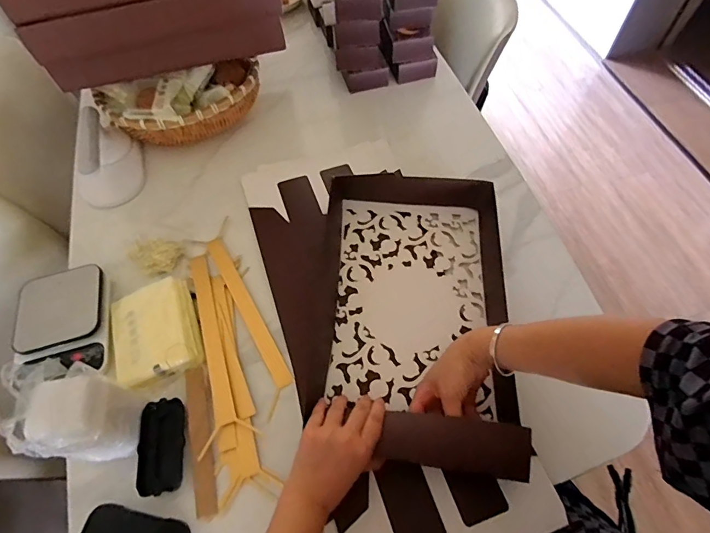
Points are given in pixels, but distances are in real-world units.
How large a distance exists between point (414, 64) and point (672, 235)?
4.077 feet

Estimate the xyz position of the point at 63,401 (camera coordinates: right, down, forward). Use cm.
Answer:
(-29.3, 13.5, 42.4)

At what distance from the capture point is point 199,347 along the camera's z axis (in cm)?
59.3

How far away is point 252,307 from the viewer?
638 mm

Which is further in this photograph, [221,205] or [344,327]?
[221,205]

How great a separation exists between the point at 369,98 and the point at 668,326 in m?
0.806

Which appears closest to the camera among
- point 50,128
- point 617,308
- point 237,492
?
point 237,492

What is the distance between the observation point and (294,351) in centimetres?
60.4

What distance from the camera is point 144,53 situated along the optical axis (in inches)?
28.00

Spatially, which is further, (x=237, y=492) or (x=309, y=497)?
(x=237, y=492)

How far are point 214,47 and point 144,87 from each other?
14.1 cm

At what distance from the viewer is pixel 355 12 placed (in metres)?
0.762

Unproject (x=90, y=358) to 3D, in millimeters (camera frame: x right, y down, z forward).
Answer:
(-365, 127, 584)

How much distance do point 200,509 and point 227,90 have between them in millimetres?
656

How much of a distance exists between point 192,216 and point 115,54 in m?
0.288

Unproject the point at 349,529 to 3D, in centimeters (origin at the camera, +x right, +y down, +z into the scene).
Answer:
(-0.6, 30.5, 49.0)

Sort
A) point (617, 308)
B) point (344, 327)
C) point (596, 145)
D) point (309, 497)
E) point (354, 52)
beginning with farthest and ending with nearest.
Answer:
point (596, 145), point (617, 308), point (354, 52), point (344, 327), point (309, 497)

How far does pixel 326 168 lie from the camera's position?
30.62 inches

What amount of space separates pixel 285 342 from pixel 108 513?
0.285 meters

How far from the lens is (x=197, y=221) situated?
28.66 inches

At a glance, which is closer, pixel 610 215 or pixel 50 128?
pixel 50 128

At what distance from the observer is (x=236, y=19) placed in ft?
2.308

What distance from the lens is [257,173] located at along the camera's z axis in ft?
2.532
